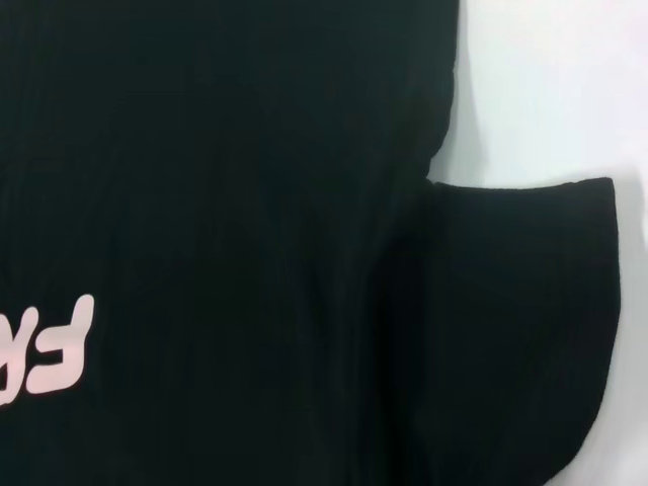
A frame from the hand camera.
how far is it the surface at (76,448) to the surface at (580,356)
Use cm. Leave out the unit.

21.1

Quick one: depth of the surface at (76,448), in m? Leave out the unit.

0.270

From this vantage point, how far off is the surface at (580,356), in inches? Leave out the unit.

8.0

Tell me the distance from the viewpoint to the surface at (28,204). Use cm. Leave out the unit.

34.8

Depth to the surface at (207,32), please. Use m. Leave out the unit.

0.339

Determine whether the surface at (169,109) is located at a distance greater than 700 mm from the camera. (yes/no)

No.

